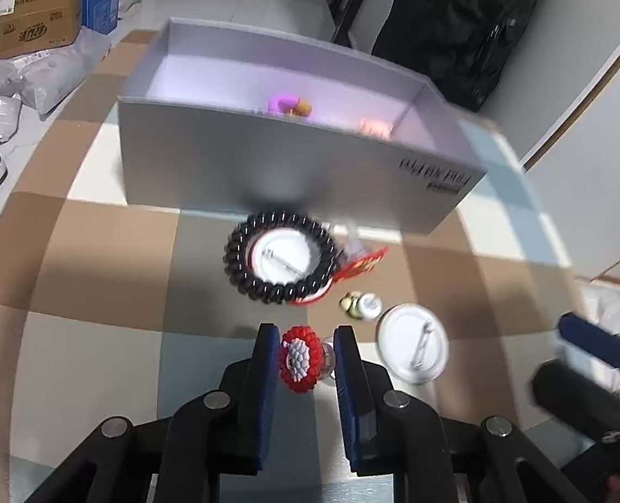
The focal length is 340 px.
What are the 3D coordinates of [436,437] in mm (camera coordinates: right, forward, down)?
(29, 64, 42)

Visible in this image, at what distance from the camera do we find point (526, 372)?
17.4 centimetres

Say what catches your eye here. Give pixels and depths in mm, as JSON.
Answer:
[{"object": "checked desk", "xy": [85, 253], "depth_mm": 128}]

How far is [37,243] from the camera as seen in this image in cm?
12.0

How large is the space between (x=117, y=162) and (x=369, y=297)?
0.498 feet

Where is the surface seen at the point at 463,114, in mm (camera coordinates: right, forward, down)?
(185, 351, -165)

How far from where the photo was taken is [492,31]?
37.2 cm

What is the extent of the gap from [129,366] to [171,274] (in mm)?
45

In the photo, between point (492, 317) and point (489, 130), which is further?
point (489, 130)

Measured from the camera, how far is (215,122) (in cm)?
11.9

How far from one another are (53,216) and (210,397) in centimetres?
12.6

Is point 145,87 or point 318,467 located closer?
point 318,467

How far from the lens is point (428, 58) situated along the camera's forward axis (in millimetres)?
458

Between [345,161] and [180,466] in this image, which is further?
[345,161]

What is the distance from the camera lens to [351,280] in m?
0.17

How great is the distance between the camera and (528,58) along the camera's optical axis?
39.8 cm

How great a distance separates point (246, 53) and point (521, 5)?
1.515 ft

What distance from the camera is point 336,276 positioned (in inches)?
6.35
